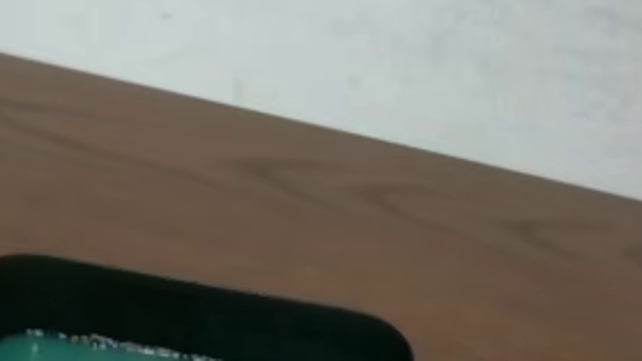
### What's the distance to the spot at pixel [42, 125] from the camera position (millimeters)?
522mm.

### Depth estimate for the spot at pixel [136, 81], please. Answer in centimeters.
61.8cm.

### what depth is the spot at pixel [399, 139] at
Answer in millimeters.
638mm.

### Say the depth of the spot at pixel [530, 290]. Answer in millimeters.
456mm.

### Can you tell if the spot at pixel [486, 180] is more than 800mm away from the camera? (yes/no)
No.

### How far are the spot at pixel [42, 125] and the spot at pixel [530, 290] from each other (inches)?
13.5in.

